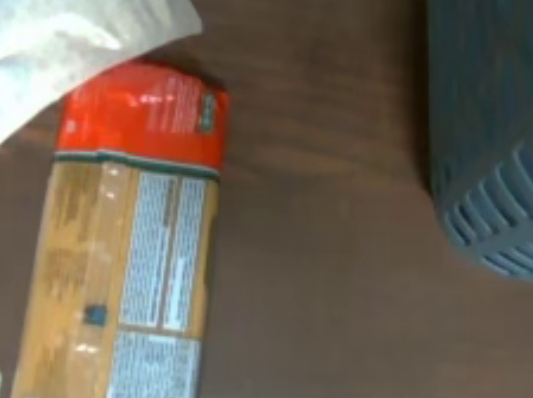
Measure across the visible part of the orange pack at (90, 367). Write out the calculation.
Physical span ≈ 8.5 cm
Edges: (20, 356), (195, 385)
Apparent span = √((195 − 20)² + (385 − 356)²) = 177 px
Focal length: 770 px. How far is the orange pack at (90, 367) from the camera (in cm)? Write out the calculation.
Depth = focal length × physical span ÷ apparent span = 770 × 8.5 ÷ 177 = 37.0 cm
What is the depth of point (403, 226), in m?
0.406
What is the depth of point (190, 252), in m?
0.373
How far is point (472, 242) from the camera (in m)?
0.349
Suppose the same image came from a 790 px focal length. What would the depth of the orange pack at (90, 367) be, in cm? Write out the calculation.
Depth = focal length × physical span ÷ apparent span = 790 × 8.5 ÷ 177 = 37.9 cm
